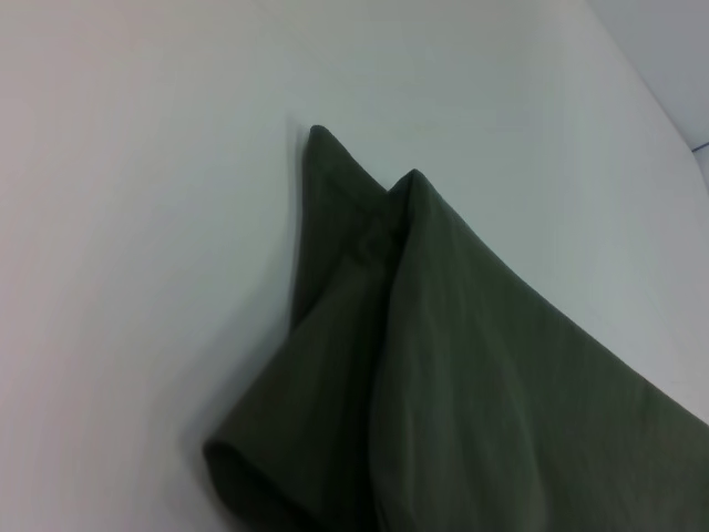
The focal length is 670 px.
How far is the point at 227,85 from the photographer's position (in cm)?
27.2

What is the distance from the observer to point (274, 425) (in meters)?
0.20

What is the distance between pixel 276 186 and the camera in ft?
0.89

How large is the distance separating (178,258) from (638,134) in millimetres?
772

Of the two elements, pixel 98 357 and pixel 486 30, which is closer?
pixel 98 357

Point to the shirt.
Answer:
(465, 378)

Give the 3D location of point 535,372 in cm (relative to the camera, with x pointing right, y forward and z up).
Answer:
(10.0, 36.1, -5.5)

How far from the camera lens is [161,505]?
18.0 centimetres

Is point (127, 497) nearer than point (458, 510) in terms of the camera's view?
Yes

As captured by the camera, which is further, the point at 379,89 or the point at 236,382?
the point at 379,89

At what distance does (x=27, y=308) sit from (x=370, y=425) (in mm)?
114

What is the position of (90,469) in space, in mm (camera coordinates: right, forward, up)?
(-64, 170, -50)

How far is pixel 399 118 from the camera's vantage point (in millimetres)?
374

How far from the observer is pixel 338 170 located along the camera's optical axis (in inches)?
11.73

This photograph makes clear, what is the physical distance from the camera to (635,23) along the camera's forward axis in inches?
37.07

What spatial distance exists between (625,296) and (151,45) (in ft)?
1.44

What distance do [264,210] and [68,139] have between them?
77mm

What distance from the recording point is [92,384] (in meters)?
0.18
